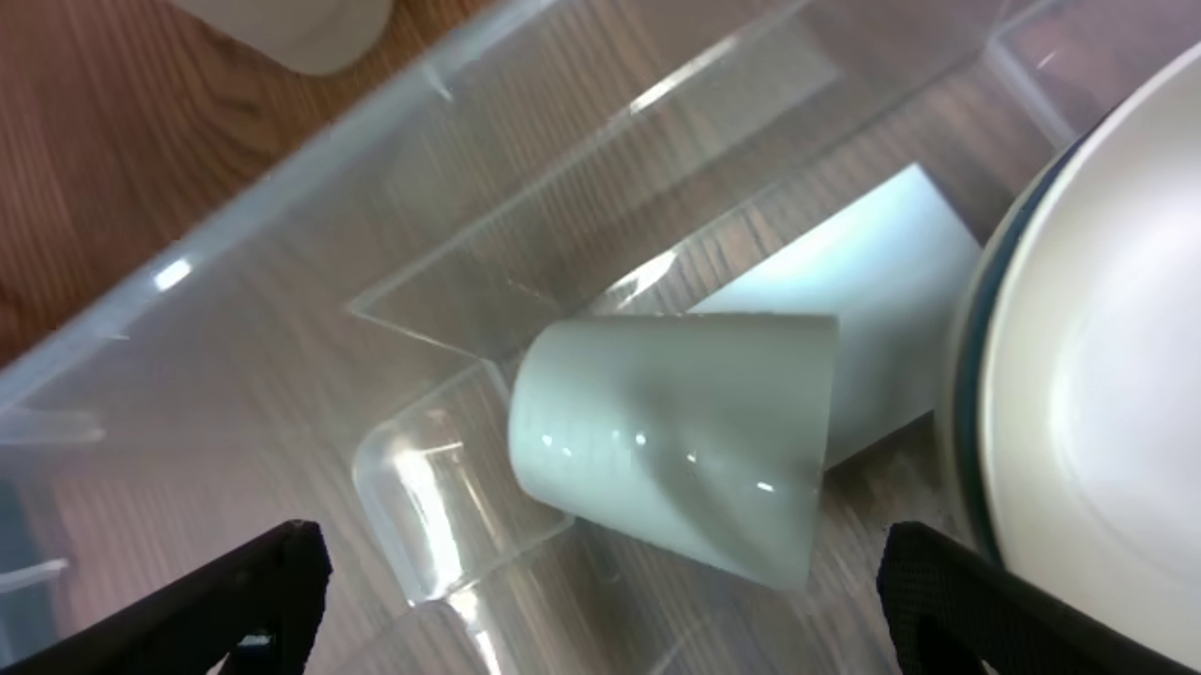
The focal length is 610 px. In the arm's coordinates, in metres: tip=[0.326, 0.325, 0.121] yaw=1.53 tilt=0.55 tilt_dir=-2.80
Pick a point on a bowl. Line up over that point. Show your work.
Bowl: at (1109, 375)
Where the gripper would land: (675, 460)
Offset right in the image: about 0.128 m
Offset up in the image: about 0.031 m
Image right, in the arm's axes = (cos(yaw), sin(yaw)) = (cos(1.53), sin(1.53)) = (0.041, 0.999)
Image up, in the arm's axes = (-sin(yaw), cos(yaw)) = (-0.999, 0.041)
Move = offset right * image right + offset up * image up = 0.128 * (0.041, 0.999) + 0.031 * (-0.999, 0.041) = (-0.026, 0.129) m
New position = tip + move = (0.326, 0.325) + (-0.026, 0.129) = (0.300, 0.454) m
Length of the move = sqrt((-0.026)^2 + 0.129^2) = 0.132 m
Already lined up (within 0.02 m)? 0.132 >= 0.02, so no
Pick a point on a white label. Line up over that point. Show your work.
White label: at (864, 282)
Where the gripper would land: (675, 460)
Offset right in the image: about 0.065 m
Offset up in the image: about 0.064 m
Image right, in the arm's axes = (cos(yaw), sin(yaw)) = (cos(1.53), sin(1.53)) = (0.041, 0.999)
Image up, in the arm's axes = (-sin(yaw), cos(yaw)) = (-0.999, 0.041)
Move = offset right * image right + offset up * image up = 0.065 * (0.041, 0.999) + 0.064 * (-0.999, 0.041) = (-0.061, 0.068) m
New position = tip + move = (0.326, 0.325) + (-0.061, 0.068) = (0.265, 0.393) m
Length of the move = sqrt((-0.061)^2 + 0.068^2) = 0.091 m
Already lined up (within 0.02 m)? 0.091 >= 0.02, so no
